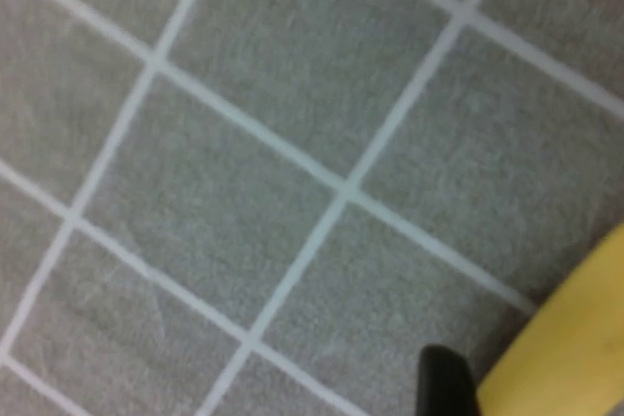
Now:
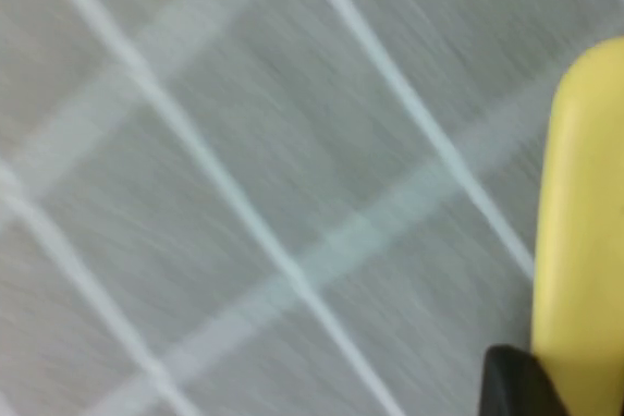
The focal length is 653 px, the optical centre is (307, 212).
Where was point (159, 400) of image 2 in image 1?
out of view
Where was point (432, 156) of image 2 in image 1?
[233, 344]
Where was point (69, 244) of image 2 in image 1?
out of view
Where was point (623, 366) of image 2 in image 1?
moved
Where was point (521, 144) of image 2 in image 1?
[294, 311]
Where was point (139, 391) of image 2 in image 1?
out of view
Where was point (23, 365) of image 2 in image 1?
out of view
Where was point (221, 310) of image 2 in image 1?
out of view
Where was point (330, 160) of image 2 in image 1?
[158, 375]
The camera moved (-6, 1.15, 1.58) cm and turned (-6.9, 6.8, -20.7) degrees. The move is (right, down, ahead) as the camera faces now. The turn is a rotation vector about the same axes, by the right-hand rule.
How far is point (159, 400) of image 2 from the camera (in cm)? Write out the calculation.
Same point in image 1: out of view, so can't triangulate
Estimated depth ≈ 14.1 cm
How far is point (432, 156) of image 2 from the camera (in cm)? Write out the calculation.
Same point in image 1: (233, 344)
Lens distortion: small
Without the rotation = (233, 344) rotated by (6.9, -6.8, 20.7) degrees = (128, 219)
Parallax in x = 128 - 432 = -304 px
Pixels from centre = 128 - 307 = -179 px
Depth = (focal length × move right - pixels from centre × move ahead) / parallax = (653 × (-6) - (-179) × 1.58) / (-304) = (-3918 - (-282.82)) / (-304) = -3635.18 / (-304) = 12.0 cm
